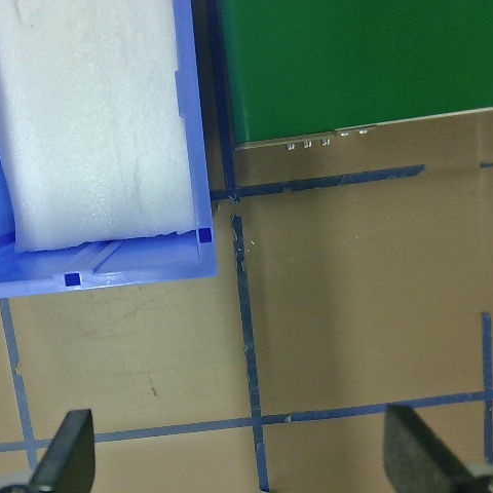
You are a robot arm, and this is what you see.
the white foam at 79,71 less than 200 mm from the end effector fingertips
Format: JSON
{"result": false}

